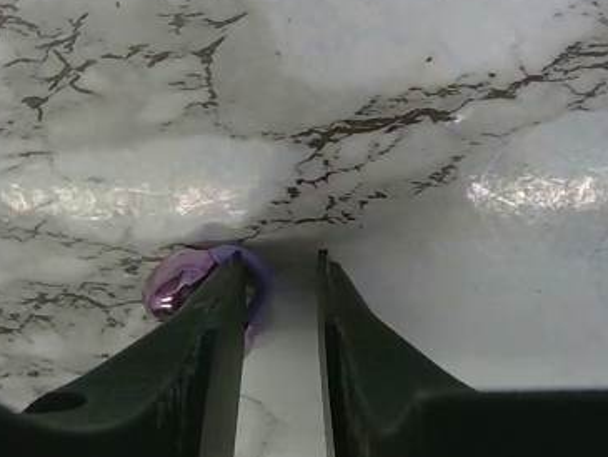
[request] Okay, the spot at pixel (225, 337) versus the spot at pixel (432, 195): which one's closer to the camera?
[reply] spot at pixel (225, 337)
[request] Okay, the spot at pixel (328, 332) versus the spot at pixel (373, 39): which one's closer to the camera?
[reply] spot at pixel (328, 332)
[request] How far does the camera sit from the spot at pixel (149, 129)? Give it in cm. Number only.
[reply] 14.4
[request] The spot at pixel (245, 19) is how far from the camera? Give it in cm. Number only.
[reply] 13.3
